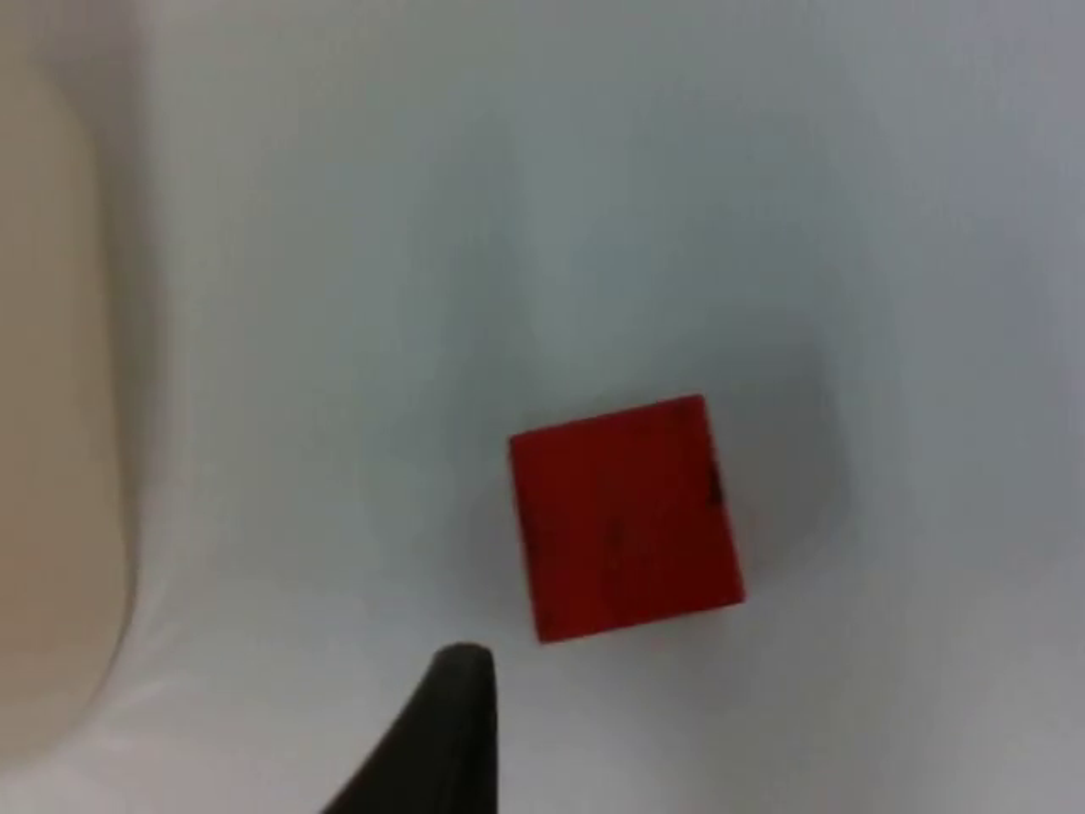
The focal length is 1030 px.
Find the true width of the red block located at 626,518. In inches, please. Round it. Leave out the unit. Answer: 2
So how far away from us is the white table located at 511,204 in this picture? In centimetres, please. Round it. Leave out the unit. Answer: 31
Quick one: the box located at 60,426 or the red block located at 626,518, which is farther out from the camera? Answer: box
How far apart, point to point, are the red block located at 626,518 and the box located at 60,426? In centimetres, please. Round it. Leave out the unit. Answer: 15
